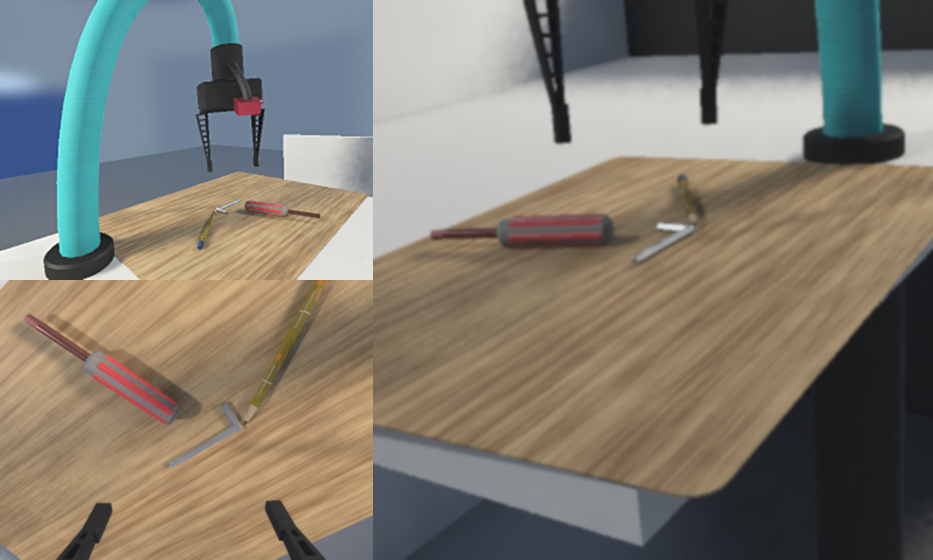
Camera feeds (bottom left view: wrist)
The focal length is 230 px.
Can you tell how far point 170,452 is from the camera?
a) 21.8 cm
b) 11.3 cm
a)
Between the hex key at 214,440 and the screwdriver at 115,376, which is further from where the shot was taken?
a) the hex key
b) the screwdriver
a)
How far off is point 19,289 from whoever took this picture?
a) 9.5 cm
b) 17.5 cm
b)
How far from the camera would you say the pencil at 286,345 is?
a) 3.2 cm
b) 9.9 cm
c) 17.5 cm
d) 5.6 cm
c)
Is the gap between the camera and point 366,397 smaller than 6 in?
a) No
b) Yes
a)
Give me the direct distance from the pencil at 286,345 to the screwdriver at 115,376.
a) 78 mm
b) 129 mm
b)
